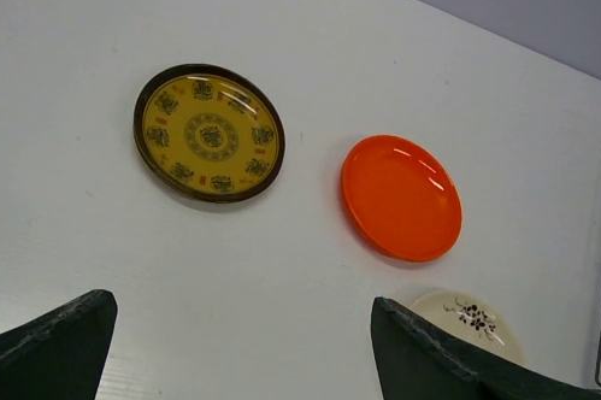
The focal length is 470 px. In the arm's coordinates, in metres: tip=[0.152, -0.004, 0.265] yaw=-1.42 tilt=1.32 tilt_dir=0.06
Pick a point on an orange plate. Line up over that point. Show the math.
Orange plate: pixel (399, 193)
Going straight down, the gripper lands at: (144, 398)
Gap right in the image ≈ 0.251 m
Gap up in the image ≈ 0.229 m
Image right, in the arm's axes = (cos(yaw), sin(yaw)) = (cos(-1.42), sin(-1.42)) = (0.150, -0.989)
Image up, in the arm's axes = (-sin(yaw), cos(yaw)) = (0.989, 0.150)
Move = gap right × image right + gap up × image up = 0.251 × (0.150, -0.989) + 0.229 × (0.989, 0.150) = (0.264, -0.214) m
Target = tip + move = (0.152, -0.004) + (0.264, -0.214) = (0.416, -0.218) m
Distance to move = √(0.264² + (-0.214)²) = 0.340 m
Lined up already (within 0.02 m)? 0.340 ≥ 0.02, so no
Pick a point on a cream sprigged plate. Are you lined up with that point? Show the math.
Cream sprigged plate: pixel (464, 316)
Going straight down, the gripper lands at: (144, 398)
Gap right in the image ≈ 0.319 m
Gap up in the image ≈ 0.097 m
Image right, in the arm's axes = (cos(yaw), sin(yaw)) = (cos(-1.42), sin(-1.42)) = (0.150, -0.989)
Image up, in the arm's axes = (-sin(yaw), cos(yaw)) = (0.989, 0.150)
Move = gap right × image right + gap up × image up = 0.319 × (0.150, -0.989) + 0.097 × (0.989, 0.150) = (0.144, -0.301) m
Target = tip + move = (0.152, -0.004) + (0.144, -0.301) = (0.296, -0.305) m
Distance to move = √(0.144² + (-0.301)²) = 0.334 m
Lined up (within 0.02 m)? 0.334 ≥ 0.02, so no
